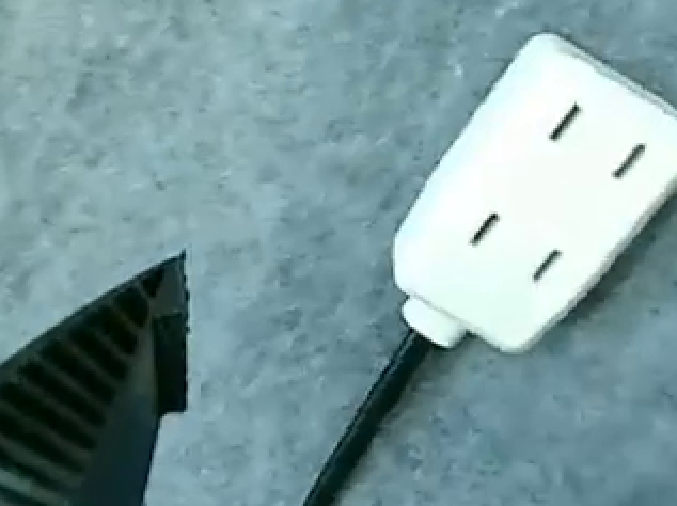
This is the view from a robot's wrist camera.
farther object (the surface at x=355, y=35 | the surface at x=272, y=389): the surface at x=272, y=389
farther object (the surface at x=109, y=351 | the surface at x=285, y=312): the surface at x=285, y=312
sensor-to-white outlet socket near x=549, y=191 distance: 6.2 inches
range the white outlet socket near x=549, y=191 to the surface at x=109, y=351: 3.1 inches
